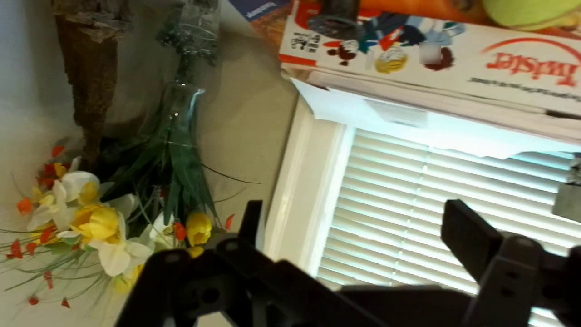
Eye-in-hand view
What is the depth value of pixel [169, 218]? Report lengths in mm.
444 millimetres
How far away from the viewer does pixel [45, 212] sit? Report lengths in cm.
36.8 centimetres
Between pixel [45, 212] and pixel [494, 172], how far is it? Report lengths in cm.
62.1 centimetres
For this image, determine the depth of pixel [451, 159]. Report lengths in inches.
21.6 inches
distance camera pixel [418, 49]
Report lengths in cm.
25.1 centimetres
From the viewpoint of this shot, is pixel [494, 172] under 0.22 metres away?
no
